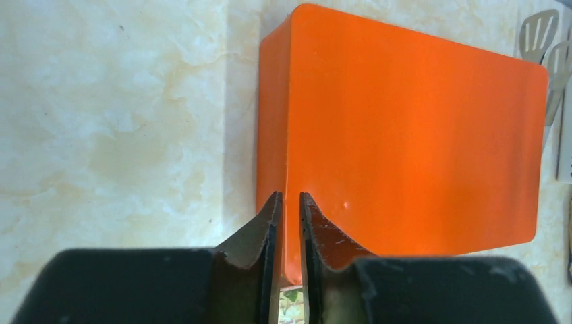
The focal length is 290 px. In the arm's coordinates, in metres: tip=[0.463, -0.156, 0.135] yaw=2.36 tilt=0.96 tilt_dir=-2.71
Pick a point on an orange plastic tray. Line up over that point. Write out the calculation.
Orange plastic tray: pixel (402, 111)
Where the gripper would land: (231, 184)
Gap right in the picture ≈ 0.125 m
Gap up in the picture ≈ 0.062 m
Picture right, in the arm's axes = (cos(yaw), sin(yaw)) = (cos(2.36), sin(2.36)) = (-0.710, 0.704)
Picture up, in the arm's axes = (-sin(yaw), cos(yaw)) = (-0.704, -0.710)
Move = gap right * picture right + gap up * picture up = 0.125 * (-0.710, 0.704) + 0.062 * (-0.704, -0.710) = (-0.132, 0.044) m
Goal = tip + move = (0.463, -0.156) + (-0.132, 0.044) = (0.331, -0.112) m
Length of the move = sqrt((-0.132)^2 + 0.044^2) = 0.139 m
Already lined up (within 0.02 m)? 0.139 >= 0.02, so no
